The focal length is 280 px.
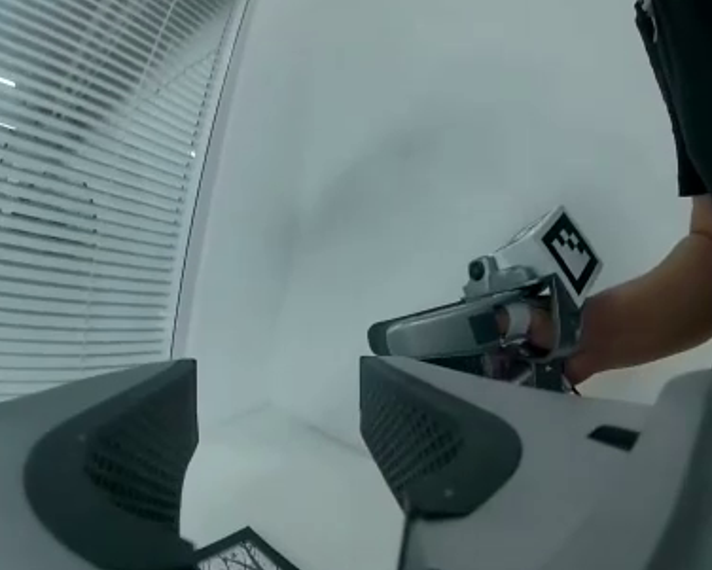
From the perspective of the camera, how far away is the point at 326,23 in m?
0.65

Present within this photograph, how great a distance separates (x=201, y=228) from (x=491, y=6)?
842 millimetres

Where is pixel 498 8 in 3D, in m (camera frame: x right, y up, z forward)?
(0.378, 0.604, 0.461)

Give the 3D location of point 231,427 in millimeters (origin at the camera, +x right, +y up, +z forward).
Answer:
(-260, -330, 591)

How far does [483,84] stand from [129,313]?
32.85 inches

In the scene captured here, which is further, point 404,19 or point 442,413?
point 404,19

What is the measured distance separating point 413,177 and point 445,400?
1.939 feet

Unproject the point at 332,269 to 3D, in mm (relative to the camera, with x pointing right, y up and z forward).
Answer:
(-55, 35, 677)

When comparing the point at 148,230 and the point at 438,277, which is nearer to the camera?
the point at 148,230

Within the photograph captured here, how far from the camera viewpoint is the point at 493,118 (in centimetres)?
51.0

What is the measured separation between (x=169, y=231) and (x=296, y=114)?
0.47 metres

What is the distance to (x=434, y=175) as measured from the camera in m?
0.57

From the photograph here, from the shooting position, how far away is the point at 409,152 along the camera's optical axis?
591mm

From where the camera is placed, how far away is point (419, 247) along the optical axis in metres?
0.60

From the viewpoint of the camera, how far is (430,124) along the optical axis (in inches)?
22.32

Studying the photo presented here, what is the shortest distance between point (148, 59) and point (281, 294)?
61.1 centimetres

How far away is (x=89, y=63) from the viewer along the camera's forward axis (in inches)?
9.02

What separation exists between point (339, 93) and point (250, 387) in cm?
80.4

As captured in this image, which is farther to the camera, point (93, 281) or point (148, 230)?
point (148, 230)

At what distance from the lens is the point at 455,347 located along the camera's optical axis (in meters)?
0.18

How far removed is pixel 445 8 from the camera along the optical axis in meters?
0.51

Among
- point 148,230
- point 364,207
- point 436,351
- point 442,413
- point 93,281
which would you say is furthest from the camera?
point 364,207

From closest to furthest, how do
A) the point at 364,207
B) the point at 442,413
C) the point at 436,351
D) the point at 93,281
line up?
the point at 442,413 < the point at 436,351 < the point at 93,281 < the point at 364,207
